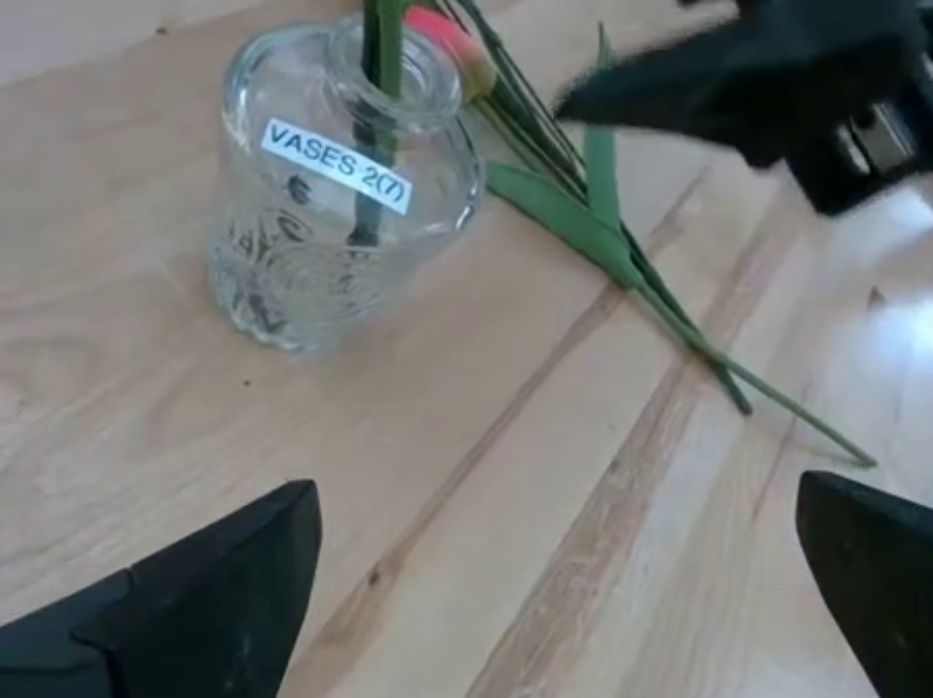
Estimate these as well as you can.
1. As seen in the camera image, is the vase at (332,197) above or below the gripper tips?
Above
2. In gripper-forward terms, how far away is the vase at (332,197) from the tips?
Around 65 millimeters
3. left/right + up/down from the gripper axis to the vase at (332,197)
48 millimeters left, then 42 millimeters up
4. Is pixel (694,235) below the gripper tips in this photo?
No
